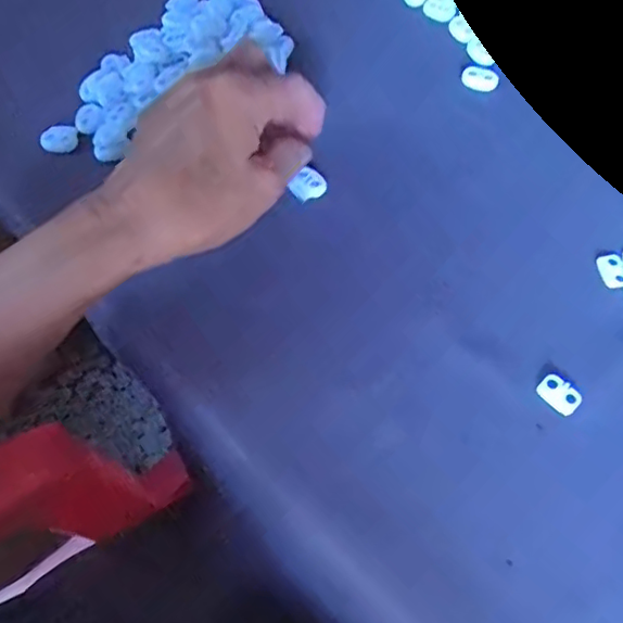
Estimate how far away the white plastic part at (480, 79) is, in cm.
38.6
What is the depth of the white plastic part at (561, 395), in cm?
28.7
